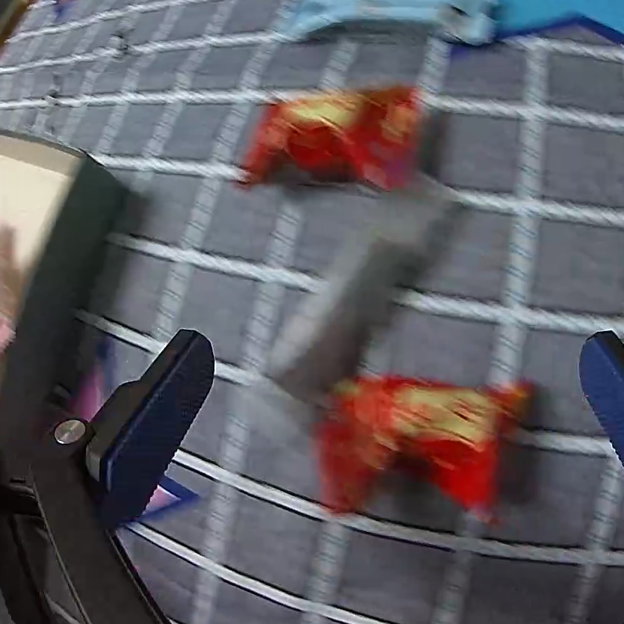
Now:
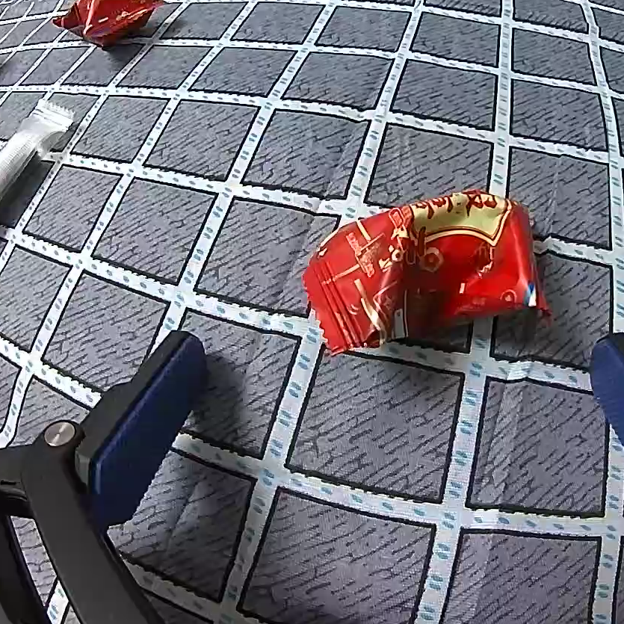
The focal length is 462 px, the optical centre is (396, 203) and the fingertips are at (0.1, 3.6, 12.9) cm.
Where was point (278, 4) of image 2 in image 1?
[574, 130]
